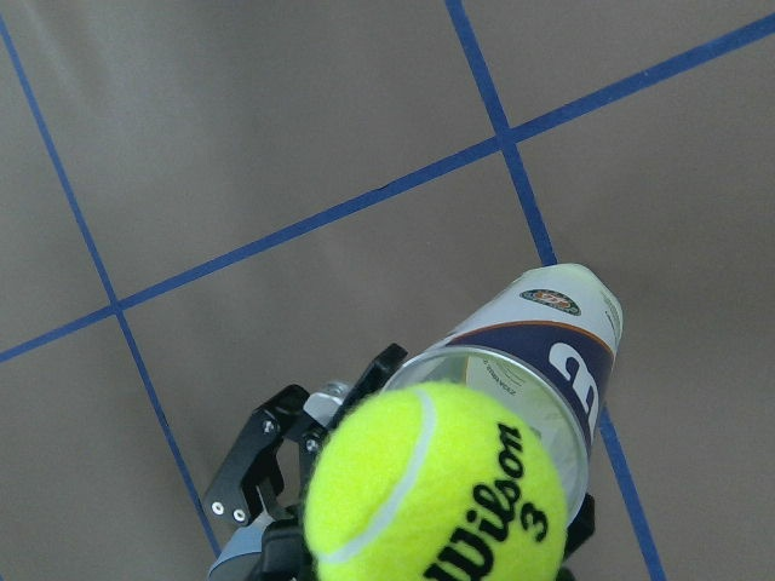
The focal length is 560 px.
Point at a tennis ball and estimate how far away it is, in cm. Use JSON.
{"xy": [434, 484], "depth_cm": 11.1}
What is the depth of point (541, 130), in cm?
35.7
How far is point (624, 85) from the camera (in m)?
0.334
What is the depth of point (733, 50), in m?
0.309
